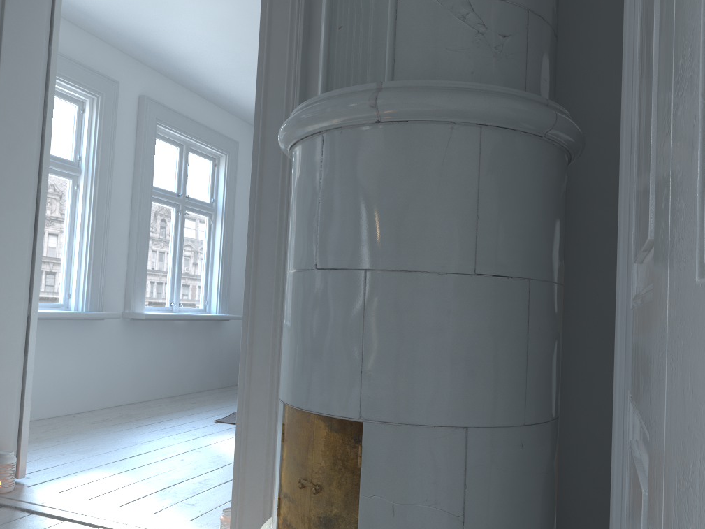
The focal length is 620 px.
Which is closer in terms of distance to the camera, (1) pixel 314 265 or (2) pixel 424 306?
(2) pixel 424 306

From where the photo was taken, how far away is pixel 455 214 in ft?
4.21

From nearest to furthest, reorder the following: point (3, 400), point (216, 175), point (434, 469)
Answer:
point (434, 469) < point (3, 400) < point (216, 175)

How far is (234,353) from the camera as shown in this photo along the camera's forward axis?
652 cm

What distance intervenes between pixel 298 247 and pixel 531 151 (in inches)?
22.3

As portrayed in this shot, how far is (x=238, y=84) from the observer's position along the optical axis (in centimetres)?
554

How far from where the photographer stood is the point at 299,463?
4.56 ft

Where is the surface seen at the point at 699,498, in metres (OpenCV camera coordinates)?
(0.14, 0.10, 0.26)

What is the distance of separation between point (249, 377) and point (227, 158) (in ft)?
14.8

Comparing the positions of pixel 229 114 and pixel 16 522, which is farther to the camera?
pixel 229 114

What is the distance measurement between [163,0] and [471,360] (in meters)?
3.71

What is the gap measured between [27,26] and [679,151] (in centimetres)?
311

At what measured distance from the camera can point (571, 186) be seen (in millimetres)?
1778

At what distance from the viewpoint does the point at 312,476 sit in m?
1.35

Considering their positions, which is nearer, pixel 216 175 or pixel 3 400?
pixel 3 400

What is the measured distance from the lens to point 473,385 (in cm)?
127

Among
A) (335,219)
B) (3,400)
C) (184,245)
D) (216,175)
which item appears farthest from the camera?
(216,175)

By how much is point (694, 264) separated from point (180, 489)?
2893 millimetres

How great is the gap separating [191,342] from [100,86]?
7.89ft

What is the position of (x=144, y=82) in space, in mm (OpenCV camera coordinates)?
(-1732, -1516, 5184)

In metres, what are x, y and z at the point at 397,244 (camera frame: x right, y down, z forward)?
(0.09, -0.04, 1.29)

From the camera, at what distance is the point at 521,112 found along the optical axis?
1.29 metres

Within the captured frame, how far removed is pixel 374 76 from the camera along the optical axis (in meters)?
1.55
